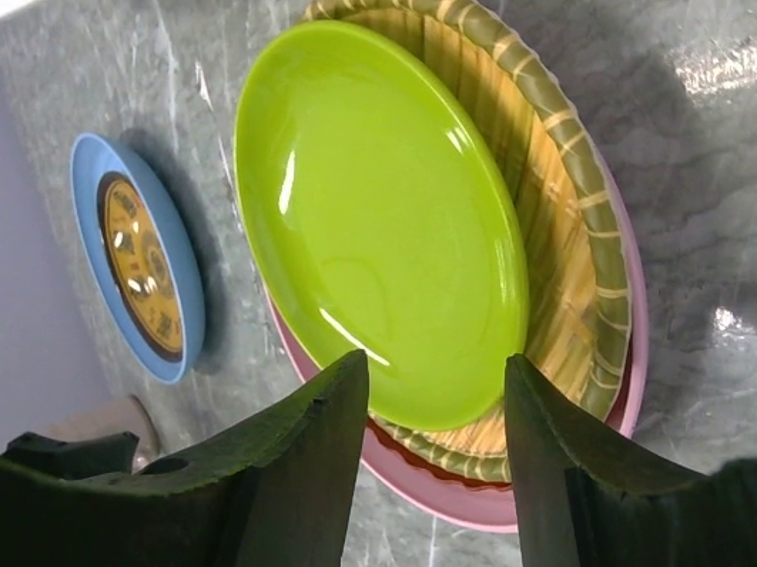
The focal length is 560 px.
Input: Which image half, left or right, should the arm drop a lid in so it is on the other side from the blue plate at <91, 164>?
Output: right
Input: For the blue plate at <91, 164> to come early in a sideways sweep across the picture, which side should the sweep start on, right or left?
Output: left
